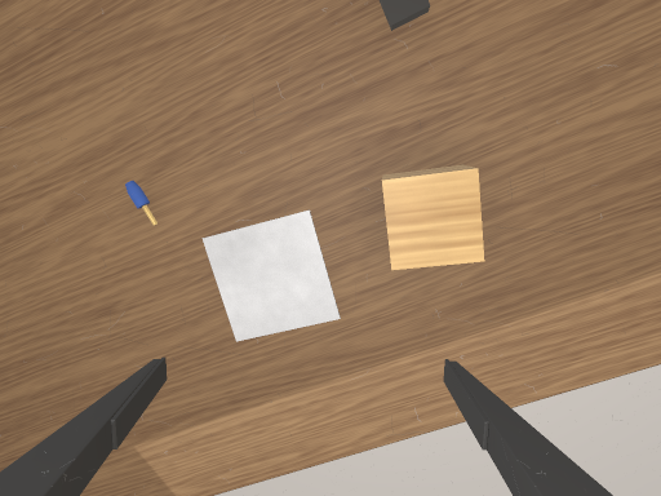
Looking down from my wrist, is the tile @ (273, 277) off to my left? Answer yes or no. Yes.
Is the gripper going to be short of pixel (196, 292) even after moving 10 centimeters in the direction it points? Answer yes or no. Yes.
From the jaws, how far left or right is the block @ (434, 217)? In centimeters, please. Right 8 centimeters.
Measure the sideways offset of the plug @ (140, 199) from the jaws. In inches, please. Left 5 inches.
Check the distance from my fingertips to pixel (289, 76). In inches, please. Approx. 10 inches.
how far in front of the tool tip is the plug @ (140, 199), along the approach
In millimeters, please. Approx. 223 millimeters.
